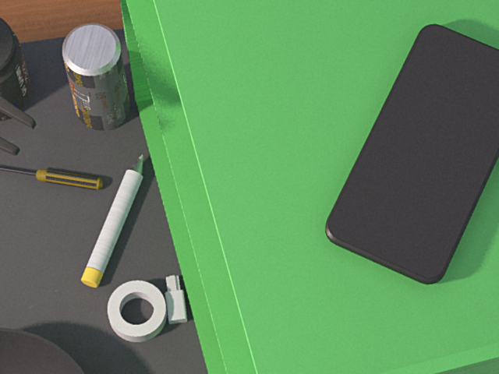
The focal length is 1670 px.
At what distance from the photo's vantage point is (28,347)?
1499 mm

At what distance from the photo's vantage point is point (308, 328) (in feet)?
3.088

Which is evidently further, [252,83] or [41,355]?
[41,355]

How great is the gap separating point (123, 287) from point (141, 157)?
0.444 ft

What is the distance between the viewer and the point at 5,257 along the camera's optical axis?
5.158 feet

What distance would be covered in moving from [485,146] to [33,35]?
1.506 m

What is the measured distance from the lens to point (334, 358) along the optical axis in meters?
0.935

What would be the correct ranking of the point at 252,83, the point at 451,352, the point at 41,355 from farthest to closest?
the point at 41,355 → the point at 252,83 → the point at 451,352

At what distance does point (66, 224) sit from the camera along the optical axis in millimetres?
1584

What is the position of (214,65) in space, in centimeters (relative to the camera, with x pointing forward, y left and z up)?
(100.1, 2.1, 7.3)

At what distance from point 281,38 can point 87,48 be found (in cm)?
52.4

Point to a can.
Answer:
(97, 75)

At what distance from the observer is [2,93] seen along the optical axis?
1.565m

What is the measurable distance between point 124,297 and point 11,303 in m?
0.108

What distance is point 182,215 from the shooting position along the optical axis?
1.579 metres

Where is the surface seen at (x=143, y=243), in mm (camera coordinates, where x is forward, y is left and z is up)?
(1577, 101, -54)

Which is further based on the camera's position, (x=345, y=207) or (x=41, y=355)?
(x=41, y=355)

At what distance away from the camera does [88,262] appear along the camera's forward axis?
1.559 meters

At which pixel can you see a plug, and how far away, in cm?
(175, 301), 154.5 cm
